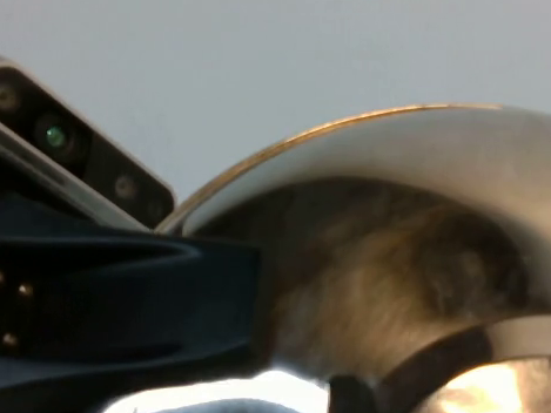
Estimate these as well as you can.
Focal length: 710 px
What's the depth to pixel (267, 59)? roughly 19.2 in
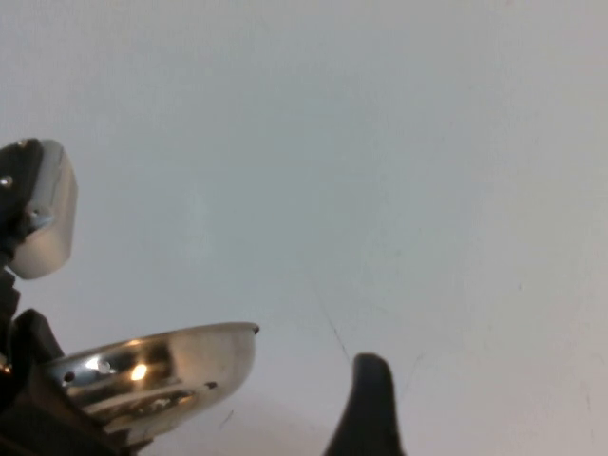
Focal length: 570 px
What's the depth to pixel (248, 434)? roughly 22.9 in
